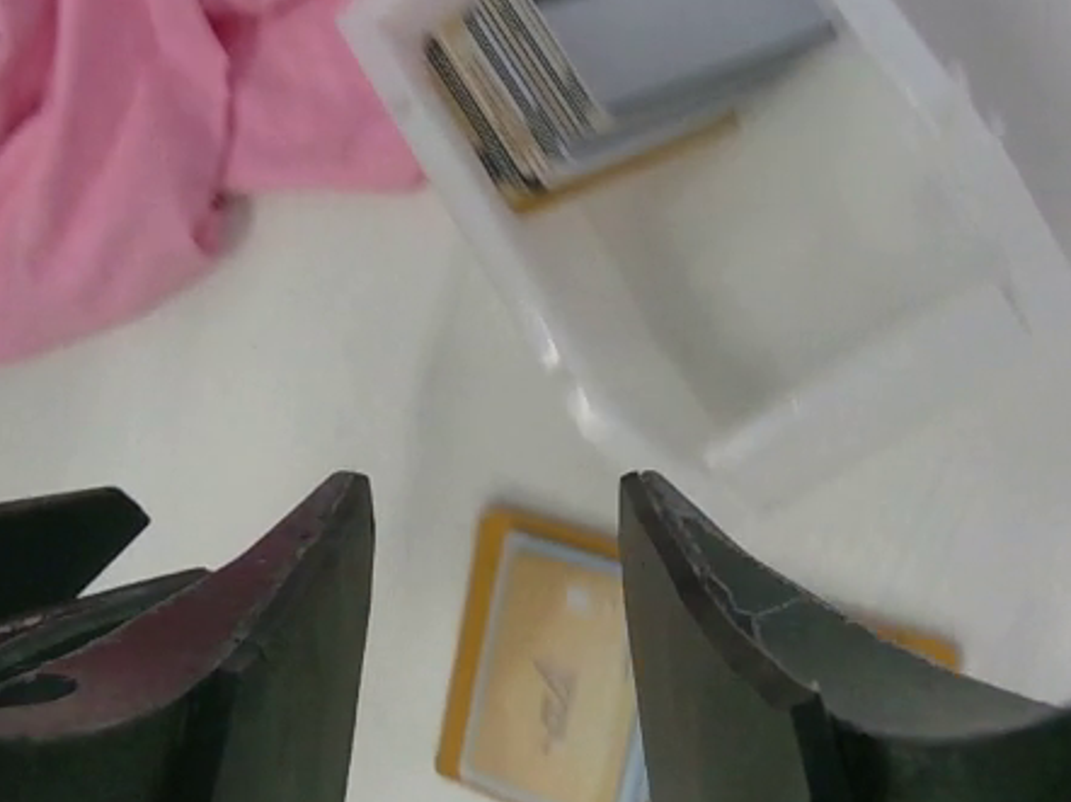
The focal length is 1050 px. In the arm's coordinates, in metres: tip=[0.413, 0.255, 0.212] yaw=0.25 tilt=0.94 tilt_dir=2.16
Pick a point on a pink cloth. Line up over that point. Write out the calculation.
Pink cloth: at (76, 71)
Where the gripper would land: (735, 420)
Offset right in the image ≈ -0.240 m
Offset up in the image ≈ 0.122 m
Image right, in the arm's axes = (cos(yaw), sin(yaw)) = (cos(0.25), sin(0.25)) = (0.969, 0.247)
Image up, in the arm's axes = (-sin(yaw), cos(yaw)) = (-0.247, 0.969)
Move = offset right × image right + offset up × image up = -0.240 × (0.969, 0.247) + 0.122 × (-0.247, 0.969) = (-0.263, 0.059) m
New position = tip + move = (0.413, 0.255) + (-0.263, 0.059) = (0.150, 0.314) m
Distance to move = √((-0.263)² + 0.059²) = 0.270 m
Lined up to begin with (within 0.02 m)? 0.270 ≥ 0.02, so no
